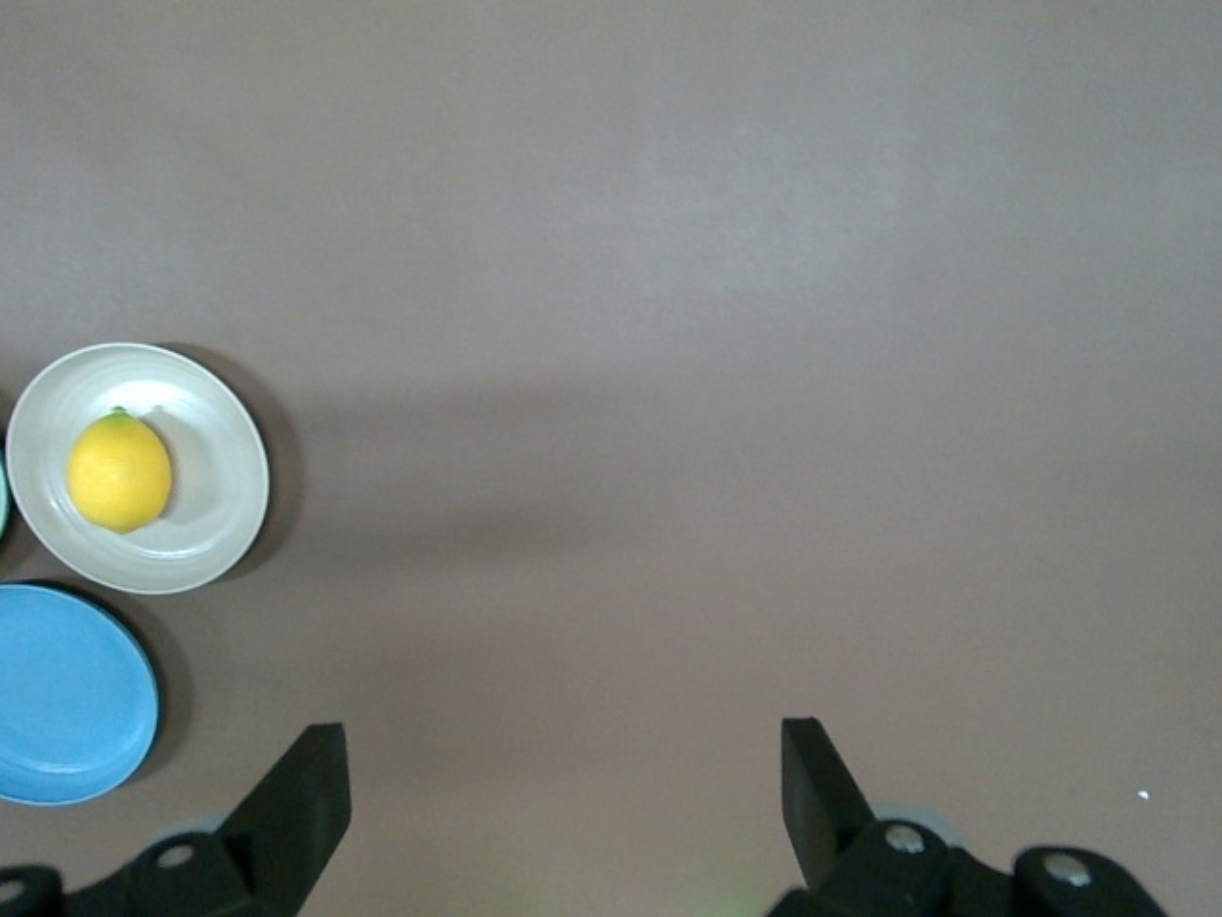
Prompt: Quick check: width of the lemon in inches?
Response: 3.0 in

